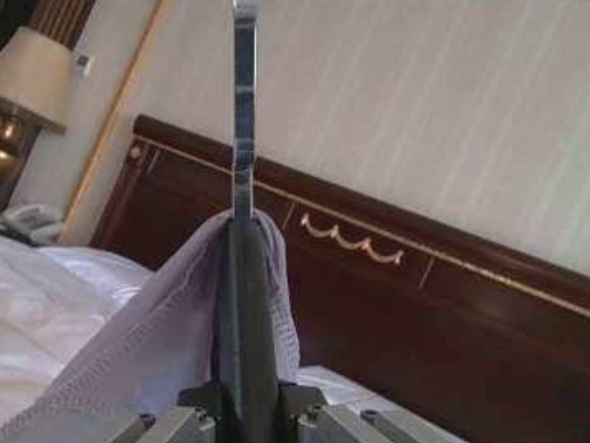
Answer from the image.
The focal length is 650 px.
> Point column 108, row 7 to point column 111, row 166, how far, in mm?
roughly 740 mm
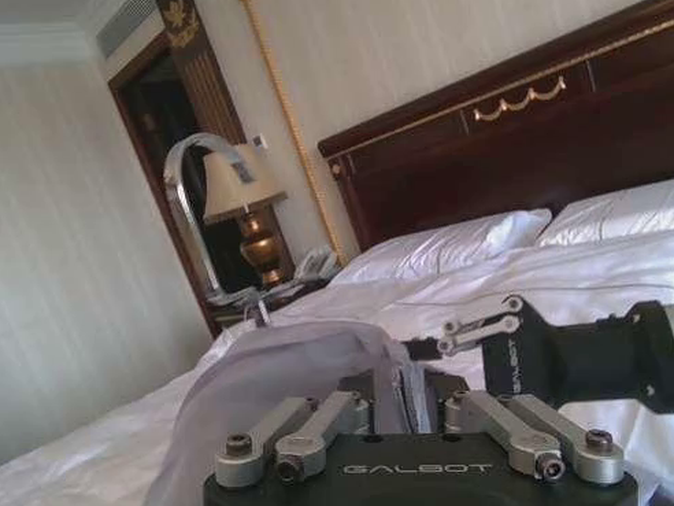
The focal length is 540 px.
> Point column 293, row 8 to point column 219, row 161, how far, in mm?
roughly 793 mm
